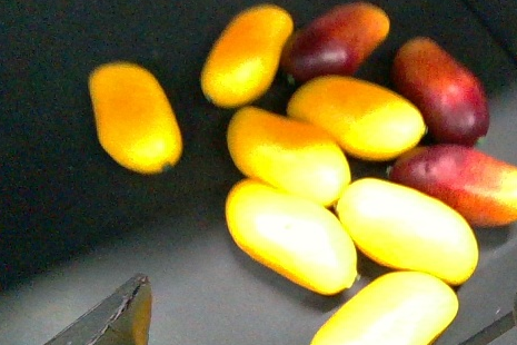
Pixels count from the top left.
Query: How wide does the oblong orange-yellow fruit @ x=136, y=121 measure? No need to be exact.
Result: 64 mm.
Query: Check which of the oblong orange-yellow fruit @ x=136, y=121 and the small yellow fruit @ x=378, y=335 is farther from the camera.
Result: The oblong orange-yellow fruit.
